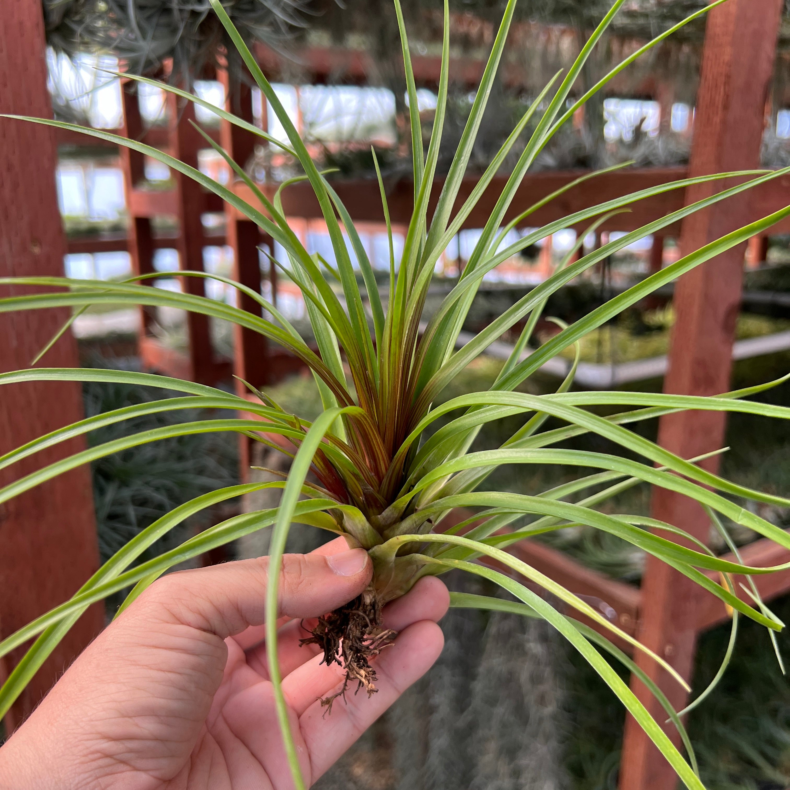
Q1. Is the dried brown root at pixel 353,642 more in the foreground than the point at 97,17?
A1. Yep

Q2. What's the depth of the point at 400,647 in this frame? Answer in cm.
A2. 29.7 centimeters

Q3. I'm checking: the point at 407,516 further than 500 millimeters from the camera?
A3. Nope

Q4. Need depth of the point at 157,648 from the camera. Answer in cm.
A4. 24.3 centimeters

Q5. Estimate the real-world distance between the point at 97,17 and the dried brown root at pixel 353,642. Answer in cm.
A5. 29.1 centimeters

